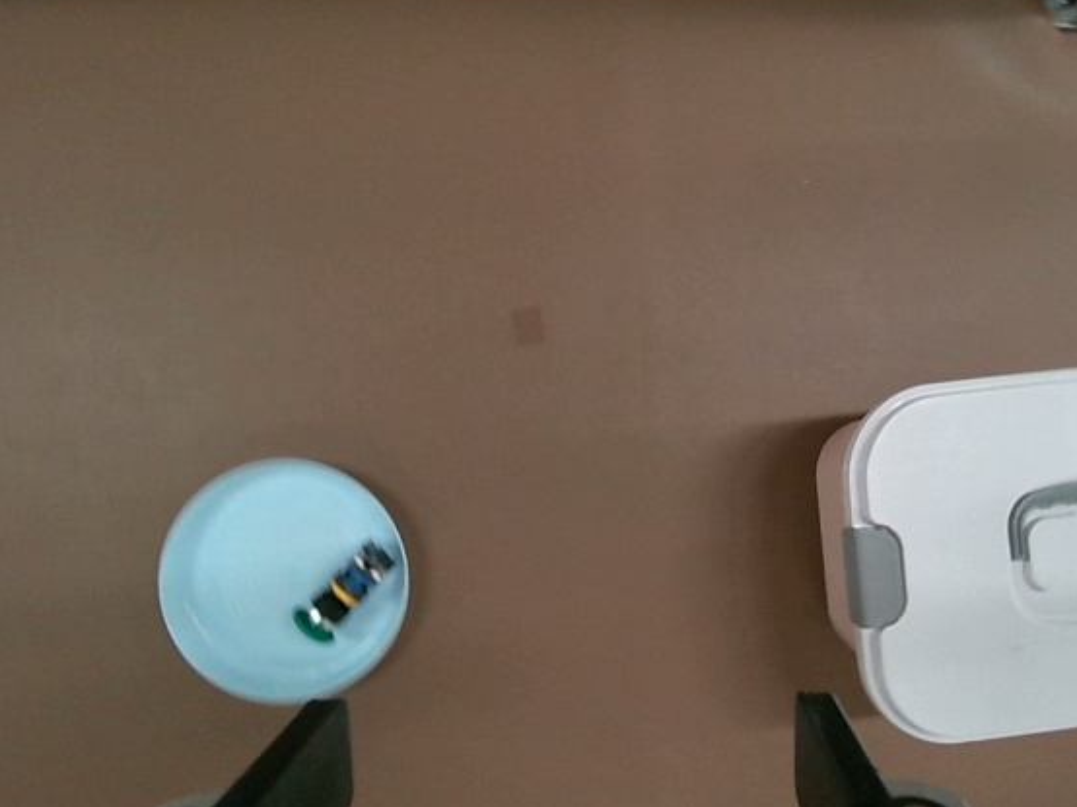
Prompt: The blue plate width?
A. 0.19m
B. 0.39m
Response: A

Prompt: How far away from the viewer does the blue plate sit?
A. 1.09m
B. 3.80m
C. 0.58m
D. 2.04m
Response: C

